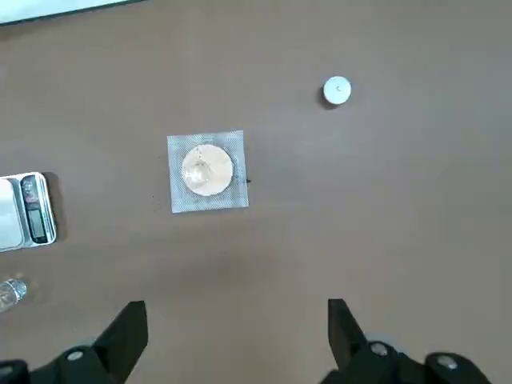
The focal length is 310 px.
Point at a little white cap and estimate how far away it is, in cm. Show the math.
Pixel: (337, 87)
Opposite edges: (337, 76), (337, 104)
Size in pixels = 104 − 76 = 28 px
Physical size ≈ 5.2 cm
Depth = focal length × physical size ÷ size in pixels = 310 × 5.2 ÷ 28 = 57.6 cm
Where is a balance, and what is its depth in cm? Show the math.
Pixel: (27, 222)
Opposite edges: (18, 175), (29, 247)
Size in pixels = √((29 − 18)² + (247 − 175)²) = 73 px
Physical size ≈ 14.8 cm
Depth = focal length × physical size ÷ size in pixels = 310 × 14.8 ÷ 73 = 62.8 cm
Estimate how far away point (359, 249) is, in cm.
63.8
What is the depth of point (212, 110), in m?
0.63
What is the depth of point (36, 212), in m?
0.62
